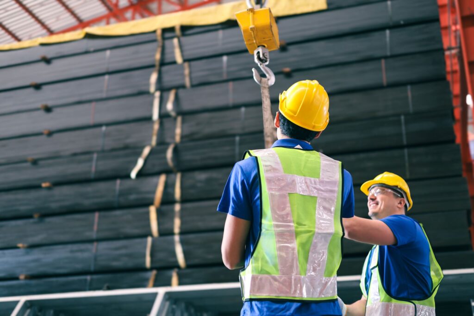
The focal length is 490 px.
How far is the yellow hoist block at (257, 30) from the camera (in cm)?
270.7
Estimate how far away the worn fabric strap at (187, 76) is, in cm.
662.5
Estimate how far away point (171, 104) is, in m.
6.492
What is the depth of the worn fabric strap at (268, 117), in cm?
232.0
